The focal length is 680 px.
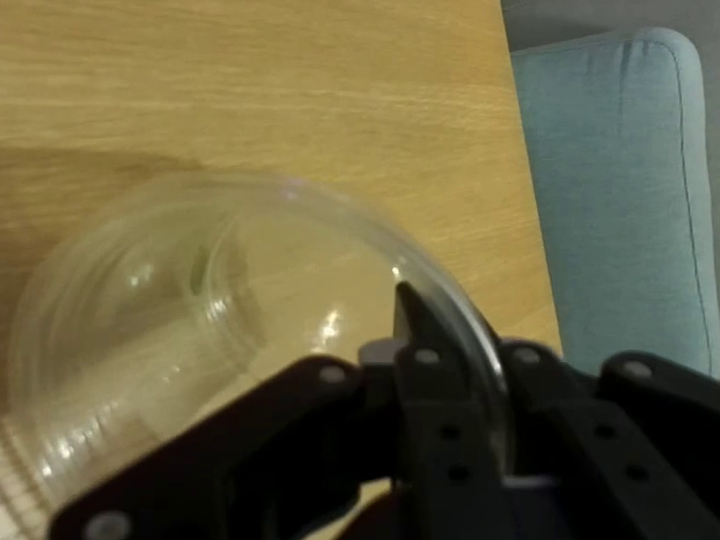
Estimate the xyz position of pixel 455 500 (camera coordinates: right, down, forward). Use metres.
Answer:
(0.011, 0.028, 0.084)

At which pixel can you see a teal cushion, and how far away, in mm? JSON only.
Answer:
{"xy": [619, 197], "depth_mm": 856}

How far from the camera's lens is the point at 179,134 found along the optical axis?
18.7cm

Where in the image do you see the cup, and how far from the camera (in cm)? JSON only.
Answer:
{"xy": [172, 308], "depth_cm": 18.7}

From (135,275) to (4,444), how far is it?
53mm

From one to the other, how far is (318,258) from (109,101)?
0.094 meters

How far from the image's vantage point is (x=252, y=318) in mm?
212

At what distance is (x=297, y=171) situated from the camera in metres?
0.229

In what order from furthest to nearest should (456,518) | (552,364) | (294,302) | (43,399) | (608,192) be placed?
(608,192), (294,302), (43,399), (552,364), (456,518)

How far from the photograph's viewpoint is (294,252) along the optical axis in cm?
23.0

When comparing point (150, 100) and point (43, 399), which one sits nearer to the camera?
point (43, 399)

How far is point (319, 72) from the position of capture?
24.3 cm

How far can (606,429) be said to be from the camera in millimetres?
102

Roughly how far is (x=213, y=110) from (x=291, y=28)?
0.176ft

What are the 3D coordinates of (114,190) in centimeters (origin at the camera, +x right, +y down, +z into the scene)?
(-6.3, -2.0, 16.9)

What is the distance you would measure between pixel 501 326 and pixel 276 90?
0.186 metres

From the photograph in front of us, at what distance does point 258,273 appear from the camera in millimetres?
216

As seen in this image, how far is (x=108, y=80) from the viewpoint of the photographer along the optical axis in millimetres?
169

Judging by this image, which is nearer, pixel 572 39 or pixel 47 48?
pixel 47 48
